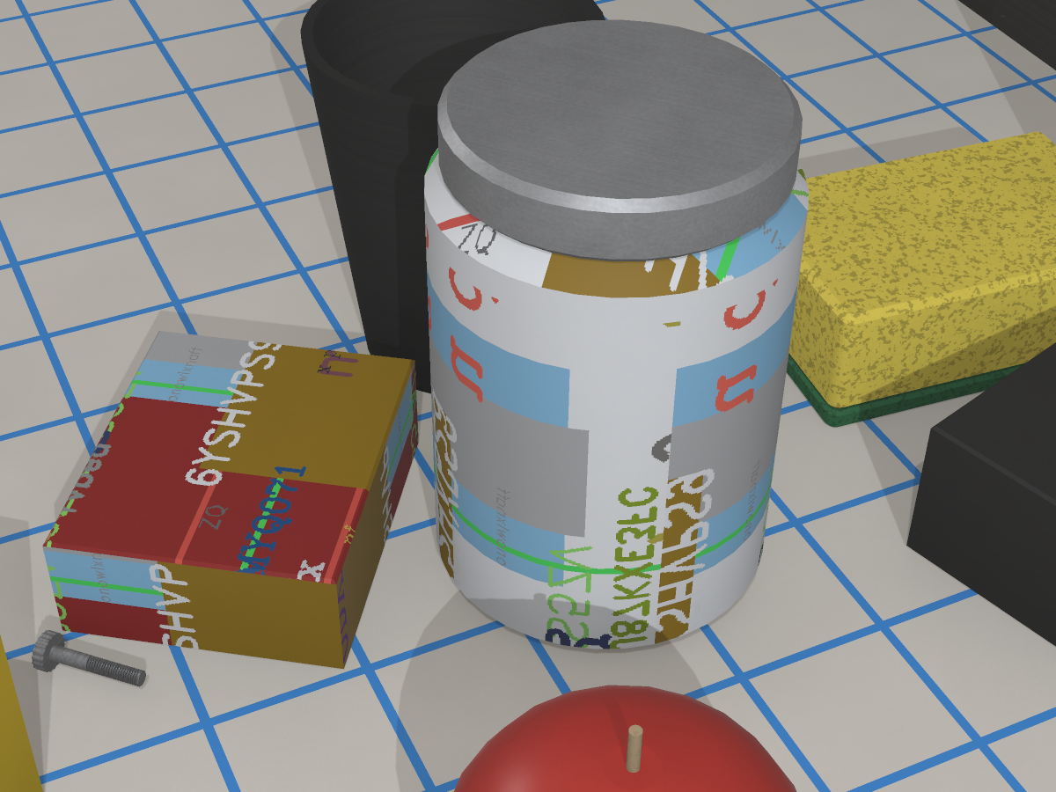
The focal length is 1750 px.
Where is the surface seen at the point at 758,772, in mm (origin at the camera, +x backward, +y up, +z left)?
(-320, -69, -42)

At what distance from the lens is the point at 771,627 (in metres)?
0.43

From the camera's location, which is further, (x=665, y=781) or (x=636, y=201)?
(x=636, y=201)

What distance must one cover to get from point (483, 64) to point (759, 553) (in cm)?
13.9

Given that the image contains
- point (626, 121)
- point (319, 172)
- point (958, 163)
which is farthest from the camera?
point (319, 172)

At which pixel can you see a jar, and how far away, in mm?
[610,325], 353 mm

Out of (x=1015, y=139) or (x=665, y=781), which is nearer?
(x=665, y=781)

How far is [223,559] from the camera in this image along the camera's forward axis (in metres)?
0.40

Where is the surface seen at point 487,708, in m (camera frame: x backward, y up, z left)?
(-0.409, -0.073, 0.010)

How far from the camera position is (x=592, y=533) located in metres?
0.39

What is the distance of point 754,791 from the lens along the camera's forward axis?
31.5 cm

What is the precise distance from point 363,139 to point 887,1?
1.037ft

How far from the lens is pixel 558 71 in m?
0.38

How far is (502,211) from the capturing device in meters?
0.35

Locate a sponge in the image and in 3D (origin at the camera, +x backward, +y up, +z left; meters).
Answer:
[925,277], at (-0.476, 0.032, -0.108)

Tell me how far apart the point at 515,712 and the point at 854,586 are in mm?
95

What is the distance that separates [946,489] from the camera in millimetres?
430

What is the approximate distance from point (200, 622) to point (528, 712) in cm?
11.1

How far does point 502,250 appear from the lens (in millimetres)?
356
